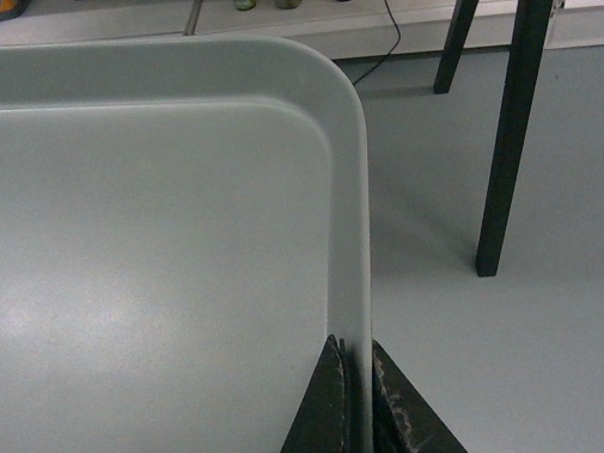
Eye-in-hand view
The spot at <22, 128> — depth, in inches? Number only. 5.6
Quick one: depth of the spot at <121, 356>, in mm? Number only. 105
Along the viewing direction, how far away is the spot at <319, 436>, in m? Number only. 0.069
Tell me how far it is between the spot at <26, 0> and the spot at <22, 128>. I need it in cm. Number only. 173.2
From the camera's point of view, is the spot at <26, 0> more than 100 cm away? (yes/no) yes
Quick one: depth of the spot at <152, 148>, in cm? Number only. 13.6
